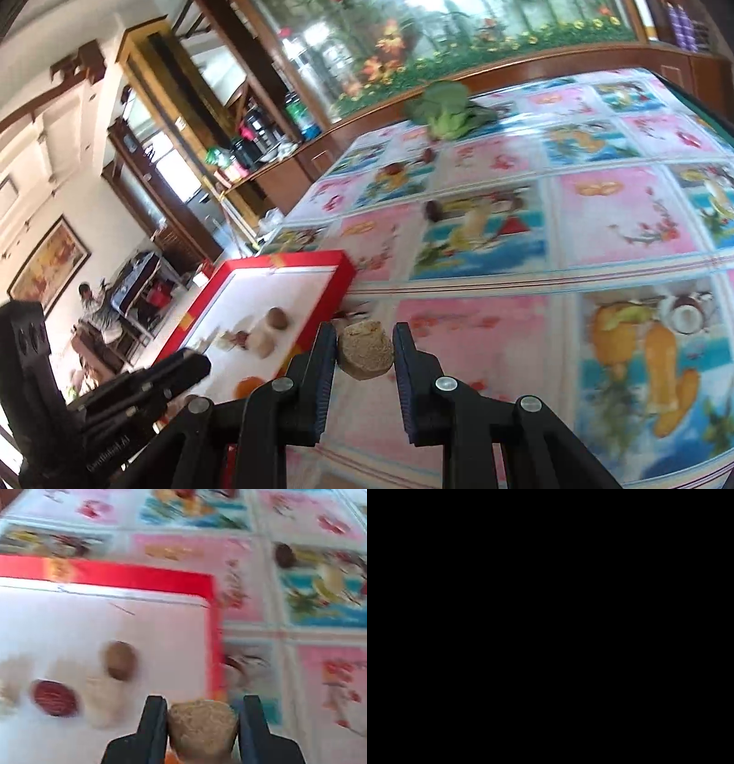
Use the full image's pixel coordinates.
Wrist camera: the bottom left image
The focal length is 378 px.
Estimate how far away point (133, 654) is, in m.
0.231
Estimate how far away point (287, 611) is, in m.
0.305
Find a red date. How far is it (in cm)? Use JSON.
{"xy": [54, 696], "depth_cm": 19.8}
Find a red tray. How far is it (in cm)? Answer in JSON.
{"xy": [69, 568], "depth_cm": 28.2}
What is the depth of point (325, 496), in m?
0.506
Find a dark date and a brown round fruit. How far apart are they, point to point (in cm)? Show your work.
Dark date: pixel (285, 555), depth ≈ 34.7 cm
Brown round fruit: pixel (118, 660), depth ≈ 22.3 cm
Offset in the image plane ≈ 15.3 cm
Depth offset = 34.7 - 22.3 = 12.4 cm
Straight-line distance = √(offset in the image plane² + depth offset²) = √(15.3² + 12.4²) = 19.7 cm
